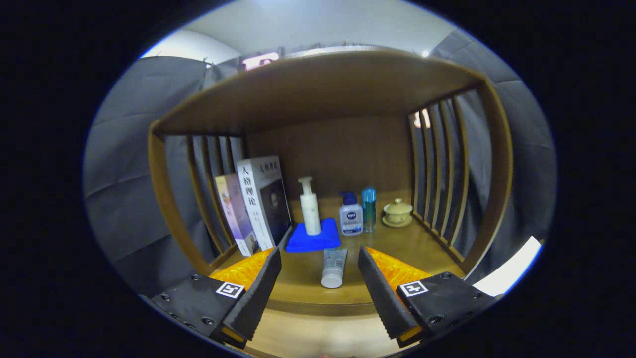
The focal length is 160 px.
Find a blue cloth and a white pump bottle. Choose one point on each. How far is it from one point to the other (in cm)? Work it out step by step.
Blue cloth: pixel (303, 242), depth ≈ 37.9 cm
White pump bottle: pixel (308, 198), depth ≈ 41.0 cm
Difference across the image ≈ 12.7 cm
Depth difference = 41.0 − 37.9 = 3.1 cm
Distance = √(difference across the image² + depth difference²) = √(12.7² + 3.1²) = 13.1 cm
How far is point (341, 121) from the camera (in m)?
0.449
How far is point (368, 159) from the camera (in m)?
0.468
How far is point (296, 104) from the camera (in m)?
0.274
